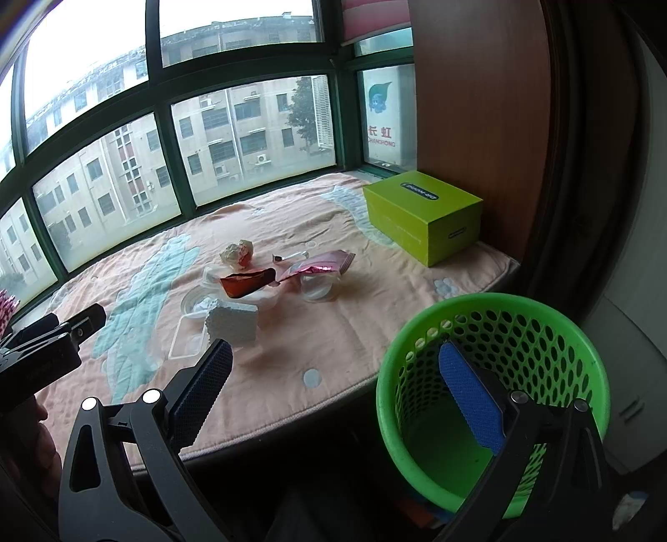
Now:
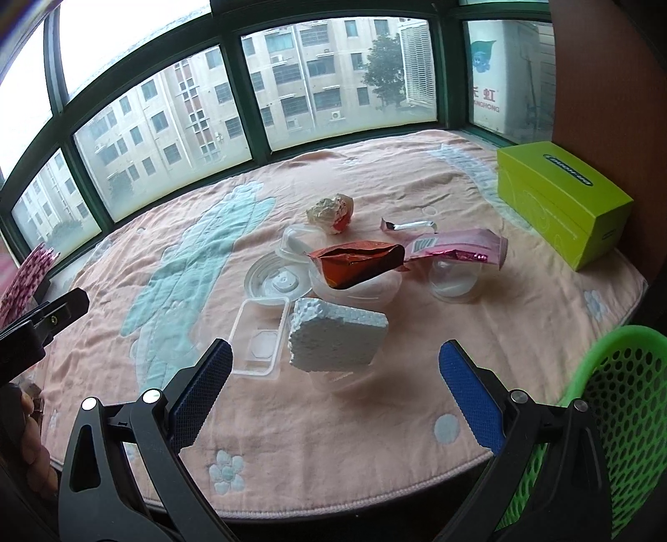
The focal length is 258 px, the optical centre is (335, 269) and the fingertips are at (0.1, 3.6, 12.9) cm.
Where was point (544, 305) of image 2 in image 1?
[390, 295]
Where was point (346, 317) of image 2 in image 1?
[232, 306]
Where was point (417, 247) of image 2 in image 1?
[291, 269]
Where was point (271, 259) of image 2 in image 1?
[197, 290]
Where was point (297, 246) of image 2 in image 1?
[213, 278]
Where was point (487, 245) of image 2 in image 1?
[334, 260]
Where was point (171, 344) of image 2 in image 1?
[133, 356]
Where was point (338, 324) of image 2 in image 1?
[228, 311]
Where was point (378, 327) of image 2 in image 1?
[251, 312]
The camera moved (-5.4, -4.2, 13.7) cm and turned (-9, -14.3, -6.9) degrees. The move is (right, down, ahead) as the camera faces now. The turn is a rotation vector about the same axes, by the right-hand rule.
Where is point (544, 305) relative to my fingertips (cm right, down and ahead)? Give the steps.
In image 1: (390, 295)
Lens distortion: too large to triangulate
Estimated depth ≈ 20.6 cm
Right of the camera ≈ 22.4 cm
Down from the camera ≈ 3.9 cm
Offset = (right, down, depth) - fingertips = (22.4, 3.9, 20.6) - (0.1, 3.6, 12.9) = (22.3, 0.3, 7.7) cm
Between the fingers? no
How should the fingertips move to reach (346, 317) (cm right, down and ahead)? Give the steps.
In image 1: (232, 306)
Lens distortion: small
Without the rotation = (232, 306) rotated by (9, 14.3, 6.9) degrees = (301, 256)
Parallax in y = 256 - 317 = -61 px
Pixels from centre = 256 - 269 = -13 px
Depth = (focal length · move down - pixels from centre · move ahead) / parallax = (258 · (-4.2) - (-13) · 13.7) / (-61) = (-1083.6 - (-178.1)) / (-61) = -905.5 / (-61) = 14.8 cm
Right of the camera = (x - centre x) · depth / focal length = (346 - 335) · 14.8 / 258 = 0.6 cm
Down from the camera = (y - centre y) · depth / focal length = (317 - 269) · 14.8 / 258 = 2.8 cm
Offset = (right, down, depth) - fingertips = (0.6, 2.8, 14.8) - (0.1, 3.6, 12.9) = (0.5, -0.8, 1.9) cm
Between the fingers? no
